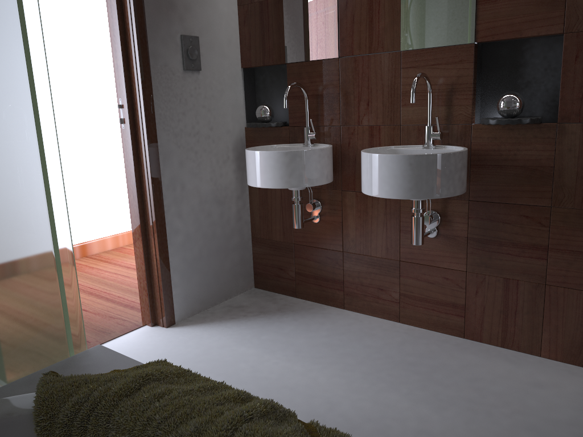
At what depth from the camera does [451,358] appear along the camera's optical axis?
2.11 m

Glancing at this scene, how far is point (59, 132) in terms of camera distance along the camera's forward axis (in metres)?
3.61

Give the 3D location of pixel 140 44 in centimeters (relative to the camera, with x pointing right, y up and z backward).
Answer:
(-67, 77, -224)

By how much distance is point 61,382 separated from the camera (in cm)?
106

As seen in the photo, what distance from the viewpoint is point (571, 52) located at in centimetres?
181

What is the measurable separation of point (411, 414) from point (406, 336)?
61 centimetres

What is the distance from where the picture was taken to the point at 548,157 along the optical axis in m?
1.92

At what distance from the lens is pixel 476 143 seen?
81.6 inches

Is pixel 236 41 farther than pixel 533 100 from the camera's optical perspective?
Yes

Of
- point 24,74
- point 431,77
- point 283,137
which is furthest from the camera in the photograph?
point 283,137

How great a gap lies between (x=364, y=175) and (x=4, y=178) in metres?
1.28

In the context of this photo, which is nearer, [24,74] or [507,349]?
[24,74]

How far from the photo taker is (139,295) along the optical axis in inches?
101

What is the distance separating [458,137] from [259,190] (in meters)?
1.16

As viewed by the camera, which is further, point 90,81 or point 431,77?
point 90,81

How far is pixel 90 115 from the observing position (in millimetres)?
3785

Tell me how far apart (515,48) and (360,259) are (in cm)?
116

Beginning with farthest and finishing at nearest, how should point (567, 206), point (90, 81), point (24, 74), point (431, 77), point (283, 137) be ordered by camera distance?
point (90, 81) > point (283, 137) > point (431, 77) > point (567, 206) > point (24, 74)

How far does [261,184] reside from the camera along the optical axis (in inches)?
89.8

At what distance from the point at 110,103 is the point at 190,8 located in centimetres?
173

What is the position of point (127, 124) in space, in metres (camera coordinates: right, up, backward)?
(-0.76, 0.44, -2.33)

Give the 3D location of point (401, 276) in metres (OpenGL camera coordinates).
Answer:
(0.53, -0.28, -2.41)

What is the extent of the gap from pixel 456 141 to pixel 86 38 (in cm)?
288
